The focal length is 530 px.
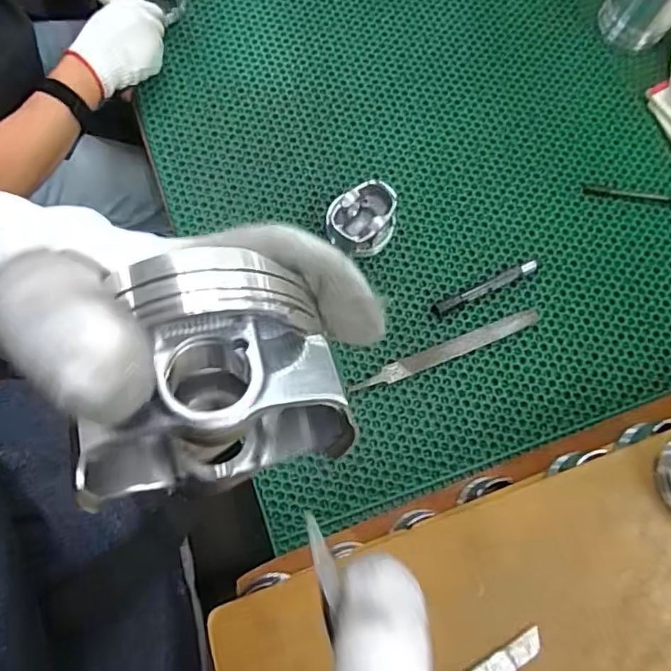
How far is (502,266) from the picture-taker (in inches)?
25.82

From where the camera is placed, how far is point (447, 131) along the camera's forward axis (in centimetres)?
70.4

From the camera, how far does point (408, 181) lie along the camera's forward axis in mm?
677

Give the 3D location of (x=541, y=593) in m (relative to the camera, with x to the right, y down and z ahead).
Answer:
(0.171, 0.214, 0.466)

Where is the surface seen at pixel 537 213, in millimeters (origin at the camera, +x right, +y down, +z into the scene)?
(251, -154, 675)

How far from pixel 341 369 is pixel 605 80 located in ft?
1.78

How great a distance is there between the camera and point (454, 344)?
62.5 centimetres

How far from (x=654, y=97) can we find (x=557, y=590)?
0.63 metres

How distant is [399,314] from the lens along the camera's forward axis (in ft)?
2.06

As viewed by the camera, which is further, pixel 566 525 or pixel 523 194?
pixel 523 194

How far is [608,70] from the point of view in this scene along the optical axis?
2.426 ft

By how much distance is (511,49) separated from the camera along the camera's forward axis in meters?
0.75

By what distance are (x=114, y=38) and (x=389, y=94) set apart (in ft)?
1.16

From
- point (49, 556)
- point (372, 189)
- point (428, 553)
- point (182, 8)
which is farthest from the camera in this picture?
point (182, 8)

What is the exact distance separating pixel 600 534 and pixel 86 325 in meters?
0.49

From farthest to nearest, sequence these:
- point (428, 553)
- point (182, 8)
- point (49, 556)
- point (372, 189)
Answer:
point (182, 8), point (372, 189), point (428, 553), point (49, 556)

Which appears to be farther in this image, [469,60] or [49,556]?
[469,60]

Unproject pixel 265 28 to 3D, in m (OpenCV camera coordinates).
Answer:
(-0.098, -0.430, 0.720)

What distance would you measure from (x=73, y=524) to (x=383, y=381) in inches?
14.28

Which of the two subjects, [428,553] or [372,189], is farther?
[372,189]

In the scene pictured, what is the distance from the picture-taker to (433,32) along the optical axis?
0.75 m

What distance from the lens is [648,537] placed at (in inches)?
19.04

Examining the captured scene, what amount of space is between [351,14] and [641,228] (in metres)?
0.48
